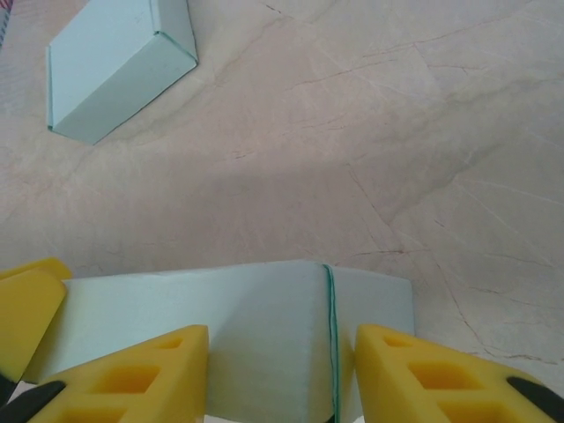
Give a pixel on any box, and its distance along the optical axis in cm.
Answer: column 264, row 317, 9 cm
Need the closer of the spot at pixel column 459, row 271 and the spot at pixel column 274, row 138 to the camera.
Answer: The spot at pixel column 459, row 271
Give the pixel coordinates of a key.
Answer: No key in this image
